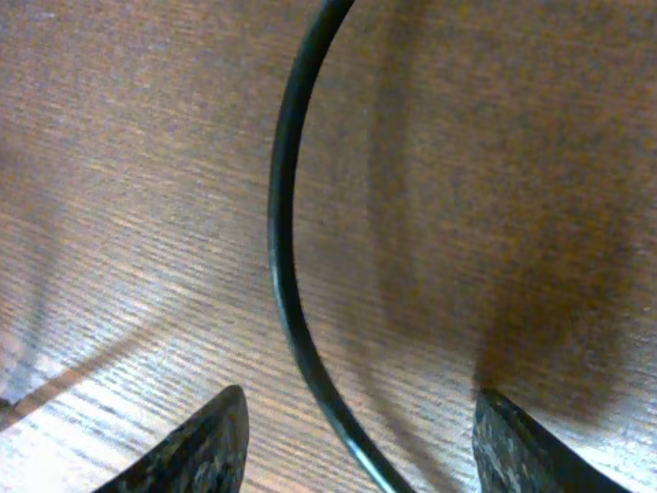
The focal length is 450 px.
Query: Please identify which of the point at (114,411) and the point at (539,238) is nearest the camera.
Result: point at (539,238)
Query: Tell me the distance from the viewpoint to the point at (260,44). Use centimetres. Just the number.
Result: 12.0
Query: Let me know the depth of the point at (548,82). Use centimetres. Just the number.
Result: 9.5
Query: quick check: the point at (232,102) or the point at (641,148) closer to cam?
Result: point at (641,148)
Query: How far away does the point at (398,362) sit from the point where this was shot (centimetres)? Just the number.
Result: 11.3
